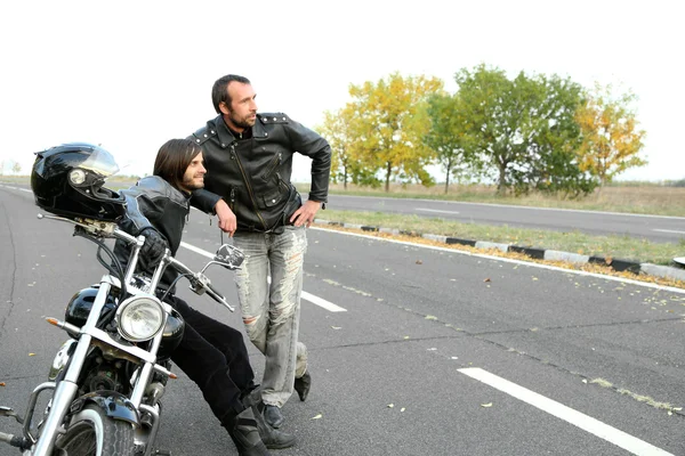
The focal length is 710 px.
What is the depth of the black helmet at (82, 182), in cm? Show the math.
Edges: (31, 171), (117, 171)
True span ~ 28.7 cm
Span in the image = 117 - 31 = 86 px
Depth = focal length * true span / span in the image = 710 * 28.7 / 86 = 236.9 cm
